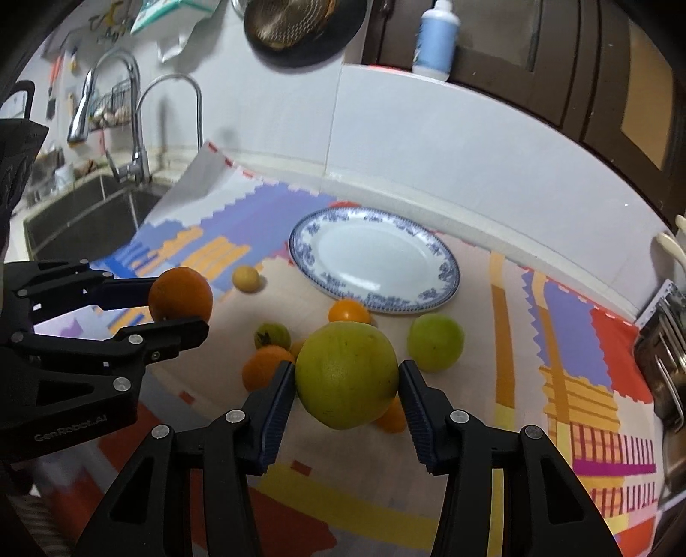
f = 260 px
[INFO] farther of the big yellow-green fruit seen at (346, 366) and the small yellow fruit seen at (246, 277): the small yellow fruit
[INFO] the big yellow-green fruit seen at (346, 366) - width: 4.5cm
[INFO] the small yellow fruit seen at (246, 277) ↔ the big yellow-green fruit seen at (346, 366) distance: 17.8cm
